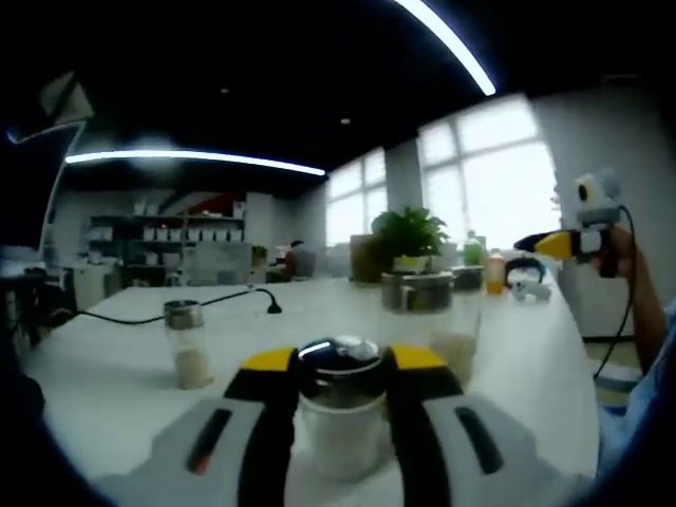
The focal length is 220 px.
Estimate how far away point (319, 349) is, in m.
0.103
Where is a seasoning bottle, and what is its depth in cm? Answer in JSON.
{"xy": [493, 274], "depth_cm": 59.0}
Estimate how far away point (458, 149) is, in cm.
224.9
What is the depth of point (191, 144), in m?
2.771
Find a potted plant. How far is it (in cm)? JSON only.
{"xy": [412, 237], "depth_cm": 95.6}
